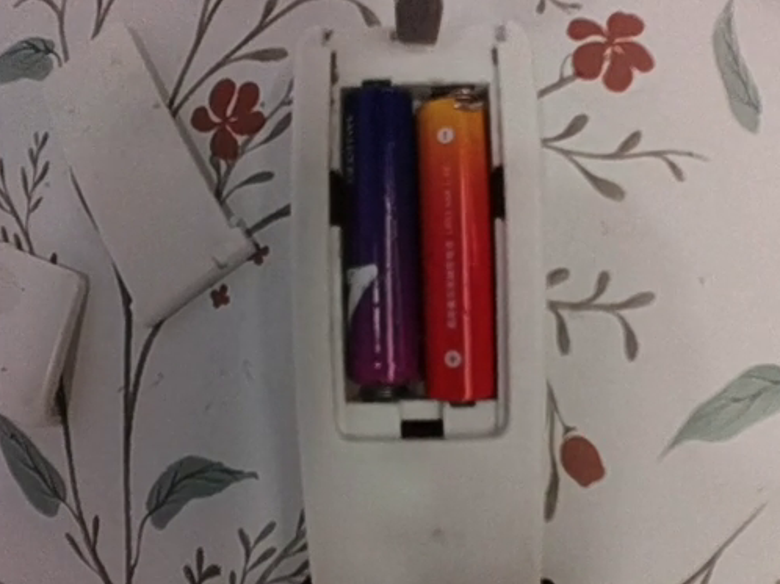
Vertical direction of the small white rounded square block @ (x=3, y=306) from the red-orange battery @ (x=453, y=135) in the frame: down
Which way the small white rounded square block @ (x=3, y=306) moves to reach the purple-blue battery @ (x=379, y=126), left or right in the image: right.
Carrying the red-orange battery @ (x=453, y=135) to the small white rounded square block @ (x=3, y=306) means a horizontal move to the left in the frame.
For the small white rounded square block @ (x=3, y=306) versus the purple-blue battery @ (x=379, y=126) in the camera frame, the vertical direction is down.
